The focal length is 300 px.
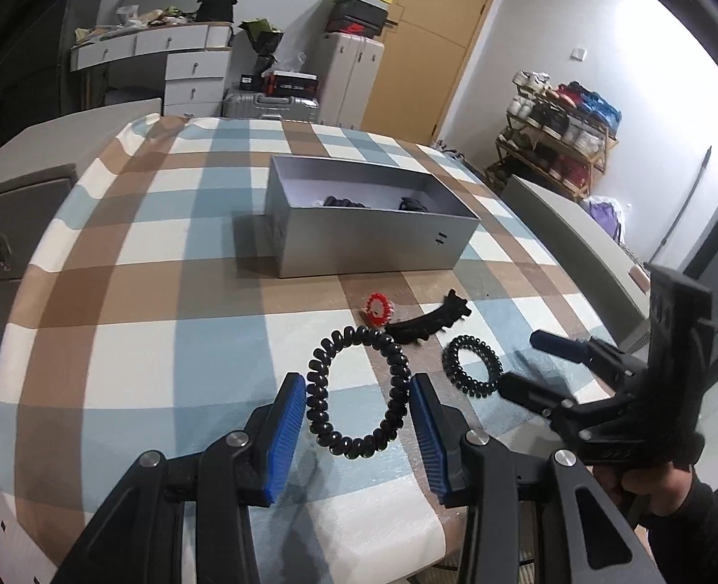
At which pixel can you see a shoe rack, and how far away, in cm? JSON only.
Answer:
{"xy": [562, 133], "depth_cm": 115.5}

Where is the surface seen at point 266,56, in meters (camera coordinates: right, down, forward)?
(-0.555, -1.450, 1.374)

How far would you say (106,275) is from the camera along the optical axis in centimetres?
18.1

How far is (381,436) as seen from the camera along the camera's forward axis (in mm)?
113

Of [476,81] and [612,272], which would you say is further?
[476,81]

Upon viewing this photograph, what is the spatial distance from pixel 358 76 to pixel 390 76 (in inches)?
27.08

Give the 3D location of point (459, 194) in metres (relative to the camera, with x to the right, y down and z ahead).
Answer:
(0.174, -0.170, 0.489)

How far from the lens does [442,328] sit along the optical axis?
0.797 feet

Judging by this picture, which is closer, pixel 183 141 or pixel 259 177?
pixel 259 177

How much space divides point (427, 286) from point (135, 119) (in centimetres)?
52.9

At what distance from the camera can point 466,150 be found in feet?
7.064

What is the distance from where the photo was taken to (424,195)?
0.336m

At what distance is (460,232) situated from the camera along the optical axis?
0.883 feet

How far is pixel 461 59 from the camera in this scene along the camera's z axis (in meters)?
1.837

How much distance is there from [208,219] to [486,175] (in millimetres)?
1907

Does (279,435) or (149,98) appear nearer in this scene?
(279,435)

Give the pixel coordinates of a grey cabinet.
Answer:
[16, 216]

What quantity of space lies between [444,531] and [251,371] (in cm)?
14.9

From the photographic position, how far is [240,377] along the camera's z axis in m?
0.165

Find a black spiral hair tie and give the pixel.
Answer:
(315, 389)
